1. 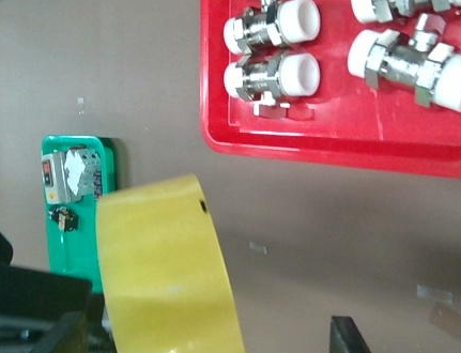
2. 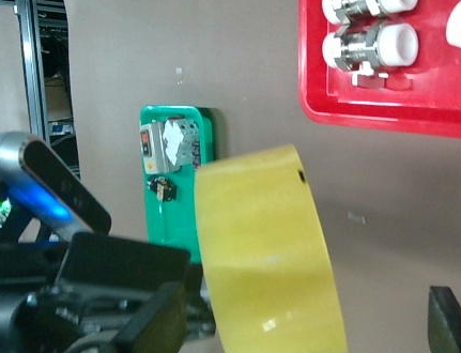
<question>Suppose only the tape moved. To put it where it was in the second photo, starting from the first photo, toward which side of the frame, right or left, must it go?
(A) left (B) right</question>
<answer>B</answer>
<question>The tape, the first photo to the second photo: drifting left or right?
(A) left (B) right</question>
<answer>B</answer>
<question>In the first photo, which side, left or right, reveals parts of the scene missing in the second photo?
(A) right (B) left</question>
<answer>A</answer>
